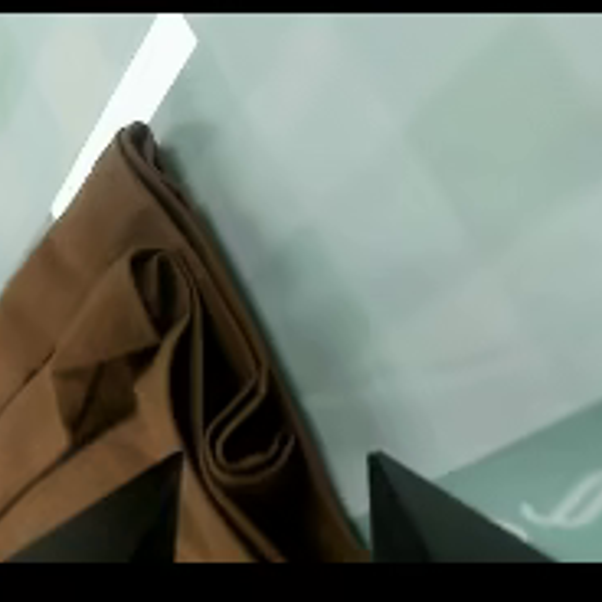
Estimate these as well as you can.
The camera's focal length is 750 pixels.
> I'm checking: point 587,230 further than 7.3 cm from the camera?
Yes.
> Report the depth value at point 505,292. A rough figure will do.
20 cm.
> Check whether point 417,145 lies at a greater depth than point 207,318.
No.
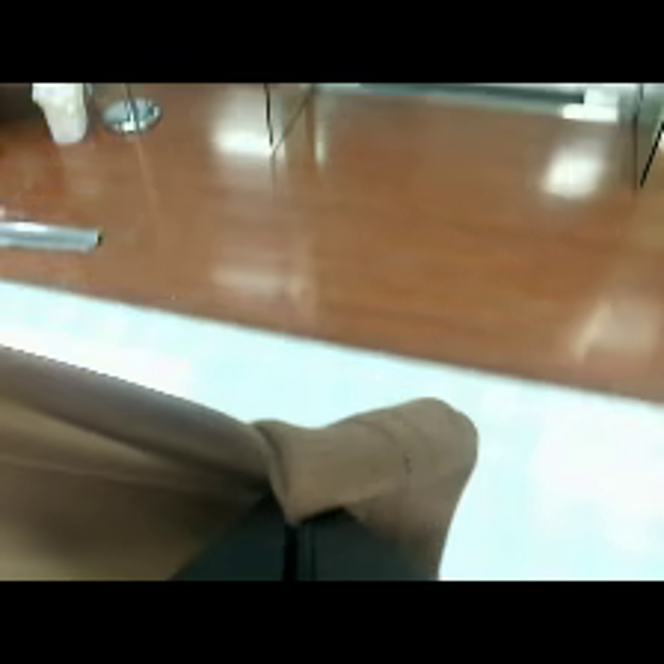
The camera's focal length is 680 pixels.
> I'm checking: point 229,321 further than 43 cm from the camera?
Yes.
> Report the depth value at point 131,271. A rough figure will do.
105 cm.
> Check whether point 315,208 lies at a greater depth than point 481,529.
Yes.
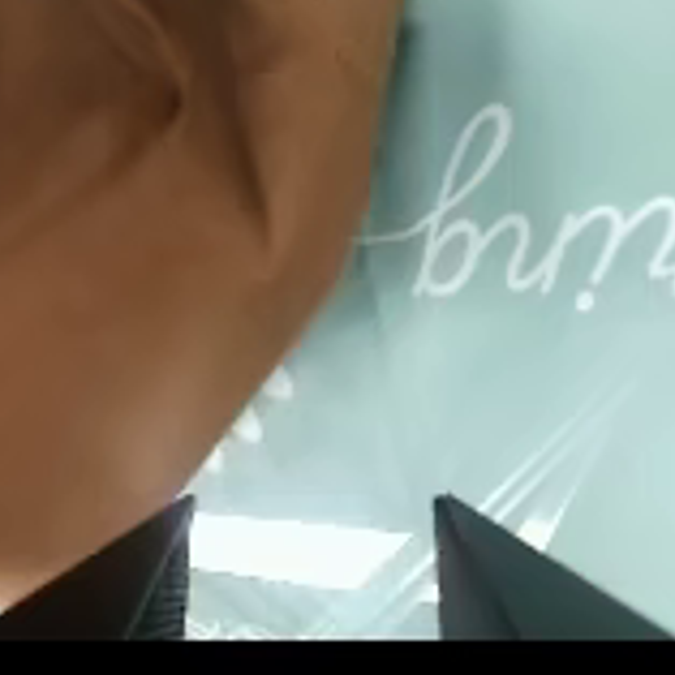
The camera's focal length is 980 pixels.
> I'm checking: point 573,66 further than 50 cm from the camera?
No.
> Report the depth value at point 457,337. A rough figure will do.
22 cm.
> Check whether point 169,195 lies at a greater depth than point 268,440.
No.
